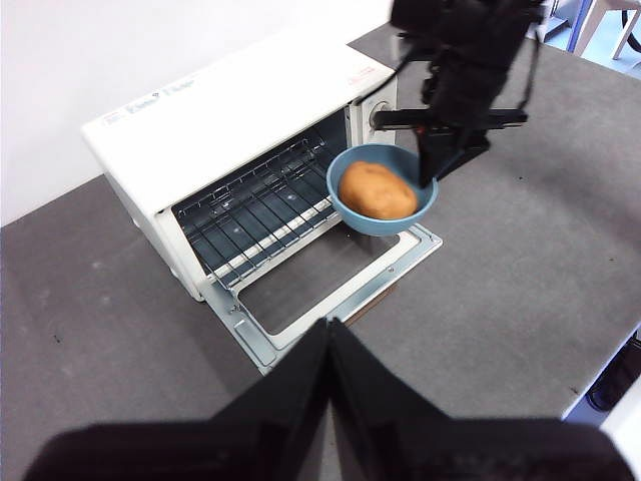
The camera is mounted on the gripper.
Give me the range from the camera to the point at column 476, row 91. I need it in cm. Around 42.4 centimetres
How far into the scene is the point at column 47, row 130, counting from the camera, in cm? Around 71.4 centimetres
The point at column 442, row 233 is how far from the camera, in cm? Around 67.2 centimetres
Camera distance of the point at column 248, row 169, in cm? Around 70.0 centimetres
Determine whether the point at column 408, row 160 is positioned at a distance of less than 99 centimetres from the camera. Yes
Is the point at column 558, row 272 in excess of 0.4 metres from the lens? Yes
